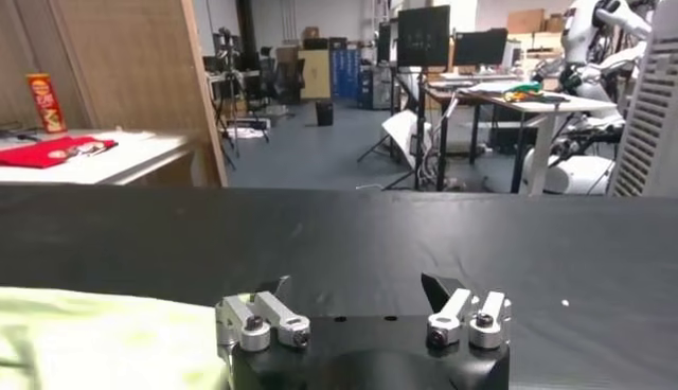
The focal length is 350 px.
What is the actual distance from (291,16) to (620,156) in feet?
22.404

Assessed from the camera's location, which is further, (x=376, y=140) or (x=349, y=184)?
(x=376, y=140)

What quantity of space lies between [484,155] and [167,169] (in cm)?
303.3

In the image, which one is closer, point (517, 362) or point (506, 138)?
point (517, 362)

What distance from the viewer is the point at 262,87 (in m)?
6.266

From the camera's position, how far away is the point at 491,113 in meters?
3.789

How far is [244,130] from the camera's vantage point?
4.774 m

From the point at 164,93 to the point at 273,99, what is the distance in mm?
5261

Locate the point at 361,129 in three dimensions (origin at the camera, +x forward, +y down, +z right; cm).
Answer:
(479.1, -97.3, 28.7)

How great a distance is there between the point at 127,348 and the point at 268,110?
603.1 cm

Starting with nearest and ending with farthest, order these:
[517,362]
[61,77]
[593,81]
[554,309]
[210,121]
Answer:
[517,362], [554,309], [210,121], [61,77], [593,81]

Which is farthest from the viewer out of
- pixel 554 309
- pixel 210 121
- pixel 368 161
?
pixel 368 161

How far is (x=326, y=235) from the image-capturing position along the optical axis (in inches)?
19.20

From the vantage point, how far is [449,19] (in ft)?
6.284

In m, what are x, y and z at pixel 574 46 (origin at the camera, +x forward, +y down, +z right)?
(2.213, -0.991, 1.500)

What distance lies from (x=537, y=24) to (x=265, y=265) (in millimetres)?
6779

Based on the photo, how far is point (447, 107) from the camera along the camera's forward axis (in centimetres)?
214.1

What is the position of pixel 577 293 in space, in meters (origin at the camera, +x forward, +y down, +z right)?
(0.357, 0.095, 0.245)

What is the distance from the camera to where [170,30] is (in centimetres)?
137.2

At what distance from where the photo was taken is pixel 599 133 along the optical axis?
4.197 feet

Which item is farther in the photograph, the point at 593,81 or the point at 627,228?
the point at 593,81

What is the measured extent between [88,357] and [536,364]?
35.4 cm

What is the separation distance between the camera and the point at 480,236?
46.8 cm
